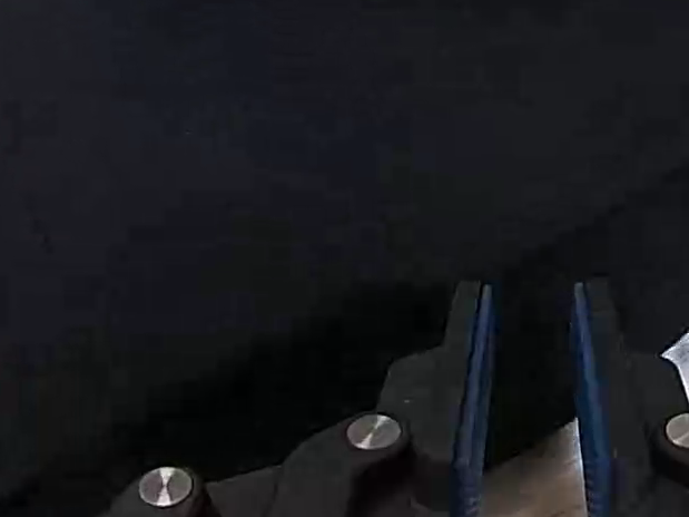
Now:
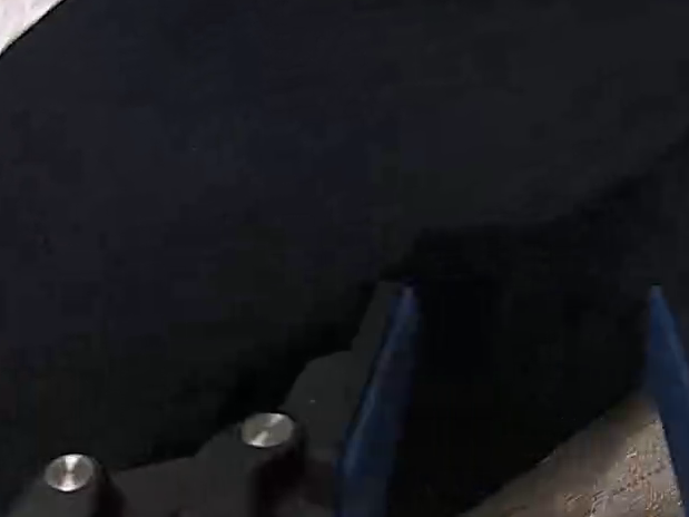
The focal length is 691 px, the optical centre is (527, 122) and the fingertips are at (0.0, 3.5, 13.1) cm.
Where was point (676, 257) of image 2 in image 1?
[632, 297]
